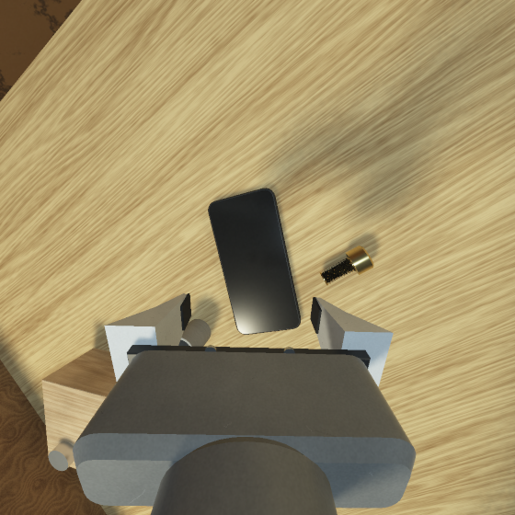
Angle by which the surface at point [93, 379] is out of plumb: 0°
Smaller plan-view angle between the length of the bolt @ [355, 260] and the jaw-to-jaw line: 34°
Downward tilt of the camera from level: 76°
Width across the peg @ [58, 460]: 0.03 meters
